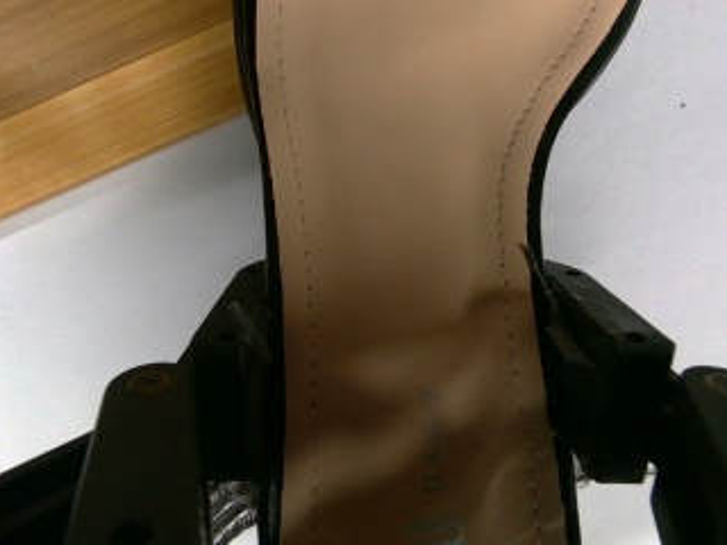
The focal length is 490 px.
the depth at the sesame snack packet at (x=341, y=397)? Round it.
no sesame snack packet in view
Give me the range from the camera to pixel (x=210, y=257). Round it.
6 in
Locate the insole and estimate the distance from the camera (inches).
(x=410, y=228), 3 in
